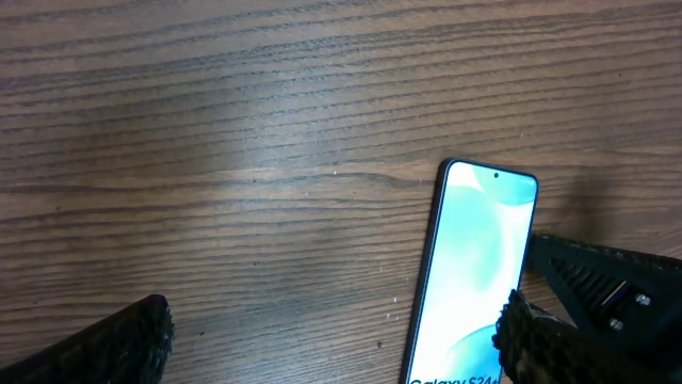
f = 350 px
the phone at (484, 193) distance from fingertips = 15 cm.
